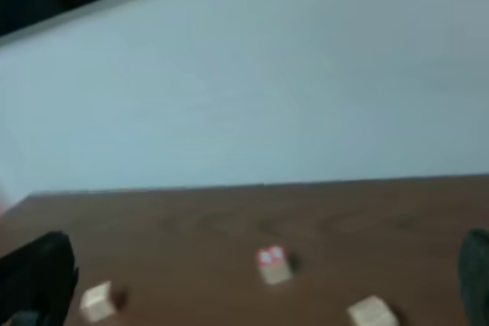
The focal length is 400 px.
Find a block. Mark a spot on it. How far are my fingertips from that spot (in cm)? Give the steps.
Where the fingertips would meet: at (259, 262), depth ≈ 9.5 cm
Block: at (270, 257), depth ≈ 48.1 cm
Forward = object depth - fingertip depth = 48.1 - 9.5 = 38.6 cm
Right of the fingertips ≈ 1.3 cm
Down from the fingertips ≈ 13.6 cm
Distance = √(forward² + right² + down²) = √(38.6² + 1.3² + 13.6²) = 40.9 cm
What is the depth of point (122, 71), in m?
0.759
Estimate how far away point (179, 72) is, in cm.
70.3
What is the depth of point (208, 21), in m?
0.635
